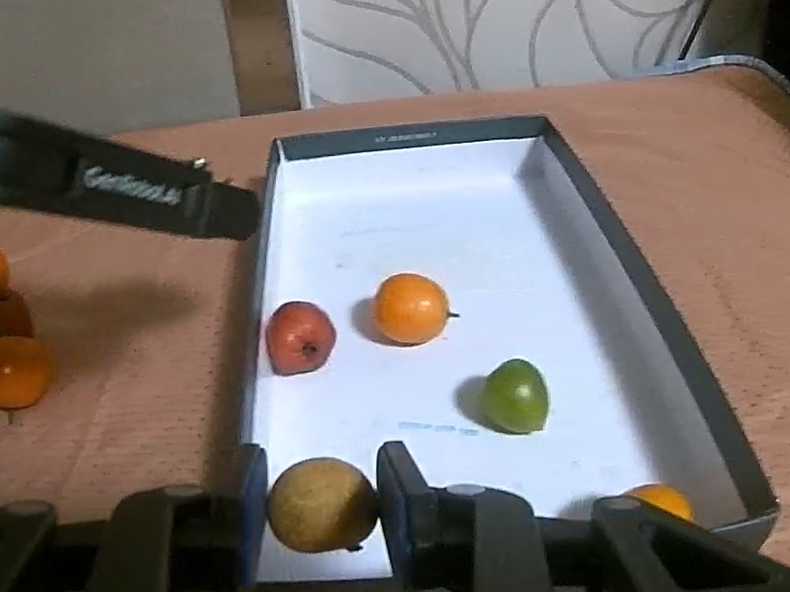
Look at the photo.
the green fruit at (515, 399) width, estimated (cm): 3
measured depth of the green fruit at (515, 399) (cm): 27
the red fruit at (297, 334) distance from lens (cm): 30
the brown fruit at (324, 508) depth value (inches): 5
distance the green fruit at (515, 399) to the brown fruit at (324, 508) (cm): 16
